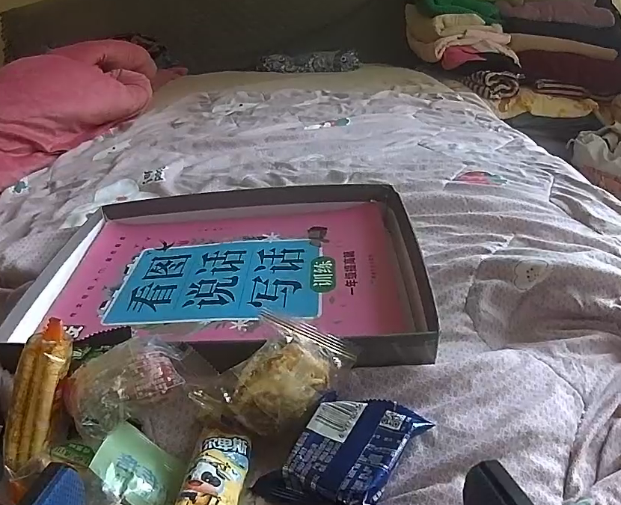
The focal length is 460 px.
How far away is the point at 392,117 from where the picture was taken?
89.2 cm

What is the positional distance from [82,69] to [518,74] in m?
1.472

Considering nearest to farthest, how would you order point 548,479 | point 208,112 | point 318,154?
point 548,479 → point 318,154 → point 208,112

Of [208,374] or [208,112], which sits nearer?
[208,374]

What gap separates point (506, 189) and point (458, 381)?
33.0 centimetres

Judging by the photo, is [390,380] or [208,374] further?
[390,380]

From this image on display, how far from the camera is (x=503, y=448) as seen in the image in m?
0.204

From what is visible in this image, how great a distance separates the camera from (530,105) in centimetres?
154.1

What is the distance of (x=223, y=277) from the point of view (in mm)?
362

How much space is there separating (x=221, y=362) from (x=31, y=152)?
0.771 meters

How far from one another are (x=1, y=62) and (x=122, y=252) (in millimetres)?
2568

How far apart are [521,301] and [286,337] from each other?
7.84 inches

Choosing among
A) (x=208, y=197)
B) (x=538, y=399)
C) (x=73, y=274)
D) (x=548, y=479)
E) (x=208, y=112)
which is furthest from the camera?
(x=208, y=112)

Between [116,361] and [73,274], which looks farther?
[73,274]

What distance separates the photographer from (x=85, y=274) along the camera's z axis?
382mm

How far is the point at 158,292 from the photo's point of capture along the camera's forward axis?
0.350 metres

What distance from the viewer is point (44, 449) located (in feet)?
0.626

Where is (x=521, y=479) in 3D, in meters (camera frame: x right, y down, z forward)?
(0.108, 0.108, 0.192)

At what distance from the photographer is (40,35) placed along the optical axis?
1.913 meters

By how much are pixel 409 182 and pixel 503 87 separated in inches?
49.11

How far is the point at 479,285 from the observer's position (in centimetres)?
32.3

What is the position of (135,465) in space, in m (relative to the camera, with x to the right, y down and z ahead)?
(-0.082, 0.098, 0.187)

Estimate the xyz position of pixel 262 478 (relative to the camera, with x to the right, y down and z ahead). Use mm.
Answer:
(-23, 112, 208)
